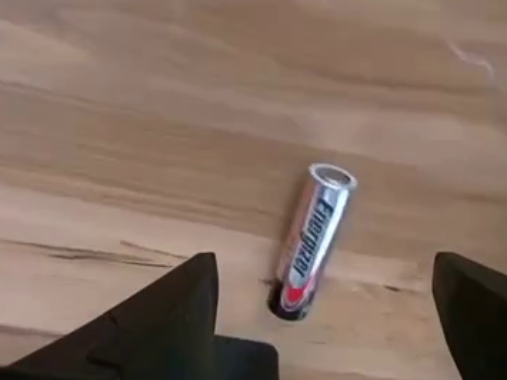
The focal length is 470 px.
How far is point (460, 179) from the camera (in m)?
0.14
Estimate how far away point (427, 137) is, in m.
0.13
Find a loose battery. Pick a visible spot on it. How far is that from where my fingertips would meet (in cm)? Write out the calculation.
Where the fingertips would meet: at (334, 271), depth ≈ 10.9 cm
Loose battery: at (309, 262), depth ≈ 14.4 cm
Forward = object depth - fingertip depth = 14.4 - 10.9 = 3.5 cm
Right of the fingertips ≈ -0.4 cm
Down from the fingertips ≈ 0.3 cm
Straight-line distance = sqrt(forward^2 + right^2 + down^2) = sqrt(3.5^2 + (-0.4)^2 + 0.3^2) = 3.5 cm
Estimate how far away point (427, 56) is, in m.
0.12
